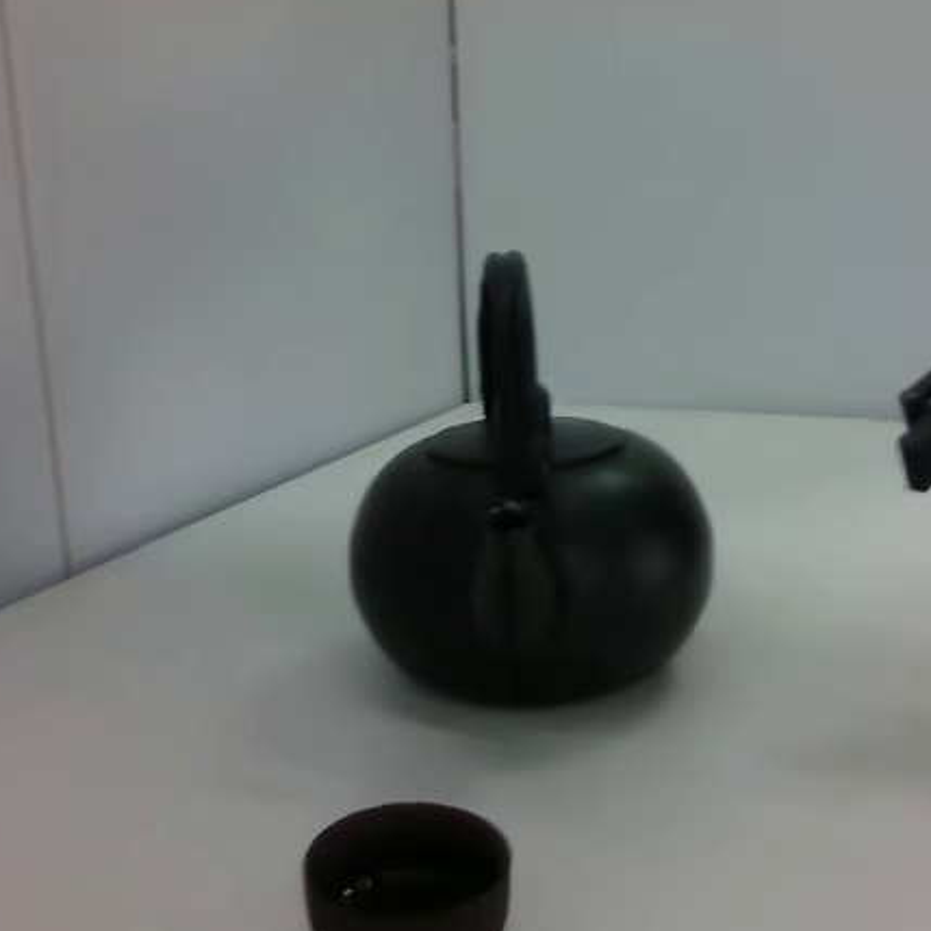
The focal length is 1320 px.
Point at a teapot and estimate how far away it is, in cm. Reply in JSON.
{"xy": [530, 569], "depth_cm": 39.5}
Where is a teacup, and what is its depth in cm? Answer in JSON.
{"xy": [406, 882], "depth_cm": 33.0}
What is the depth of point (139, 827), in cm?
40.4
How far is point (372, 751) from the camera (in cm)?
44.2
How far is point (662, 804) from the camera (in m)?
0.394
